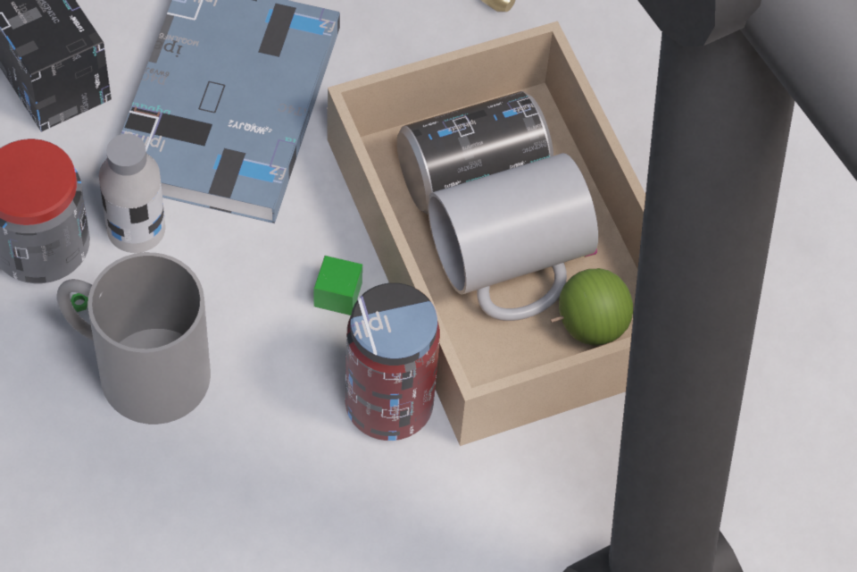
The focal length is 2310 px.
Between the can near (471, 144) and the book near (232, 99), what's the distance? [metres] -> 0.21
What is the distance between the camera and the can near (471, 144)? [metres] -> 1.82
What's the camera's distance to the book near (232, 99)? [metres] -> 1.90
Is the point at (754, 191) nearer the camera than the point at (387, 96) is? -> yes
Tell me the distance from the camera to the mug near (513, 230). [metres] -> 1.76
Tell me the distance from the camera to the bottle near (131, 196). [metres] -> 1.78
